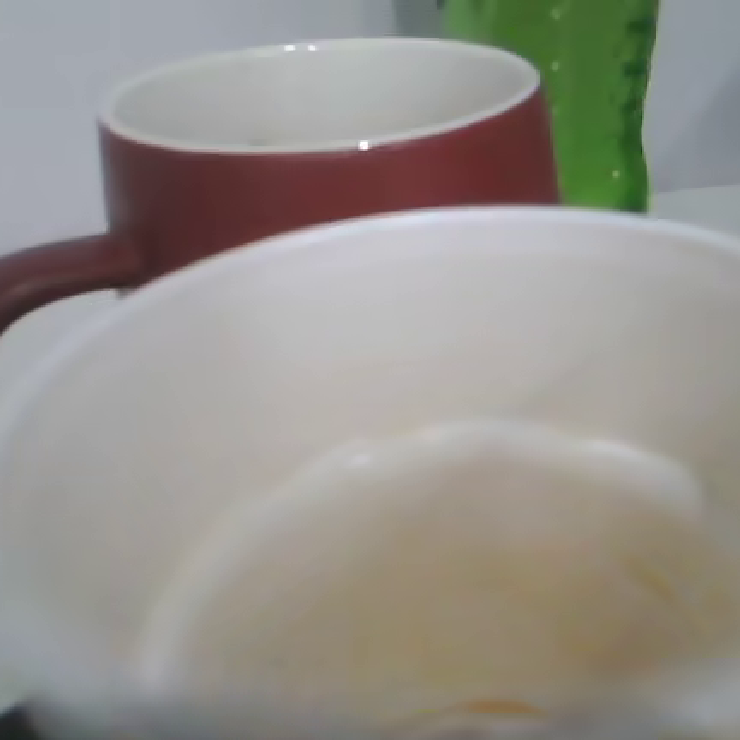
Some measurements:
If the bottle at pixel 588,47 got shoved away from the cup at pixel 230,149, would it move to the right from the camera's view?
Yes.
If a bug swapped left and right in a detector, which object would it wrongly call the left one, the cup at pixel 230,149 or the bottle at pixel 588,47?
The bottle.
Suppose a person claims the cup at pixel 230,149 is farther from the lens than the bottle at pixel 588,47. Is that person wrong or right?
Wrong.
